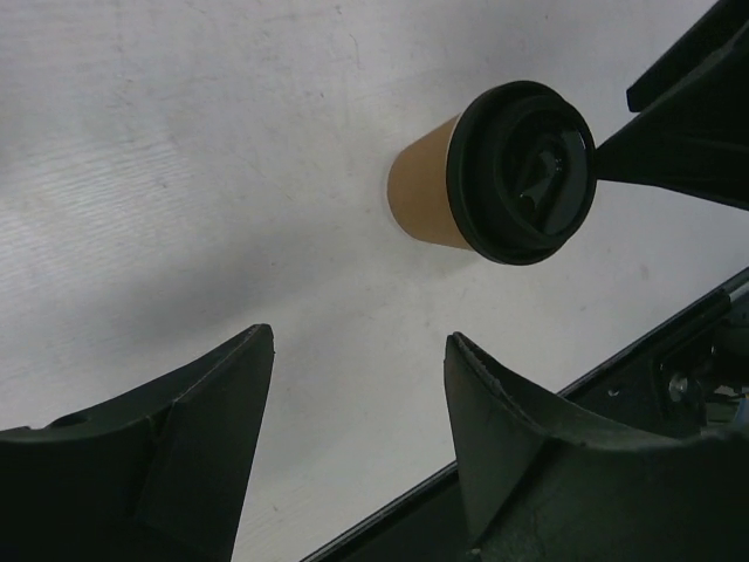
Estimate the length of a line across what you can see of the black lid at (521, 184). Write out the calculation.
Actual size ~ 8.6 cm
Endpoints: (521, 82), (521, 264)
Size in pixels = 264 - 82 = 182 px
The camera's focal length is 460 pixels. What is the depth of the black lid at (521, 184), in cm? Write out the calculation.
Depth = focal length * actual size / size in pixels = 460 * 8.6 / 182 = 21.7 cm
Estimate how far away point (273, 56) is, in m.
0.261
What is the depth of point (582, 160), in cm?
22.7
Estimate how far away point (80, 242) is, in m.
0.226
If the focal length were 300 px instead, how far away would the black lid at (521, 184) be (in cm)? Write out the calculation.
Depth = focal length * actual size / size in pixels = 300 * 8.6 / 182 = 14.2 cm
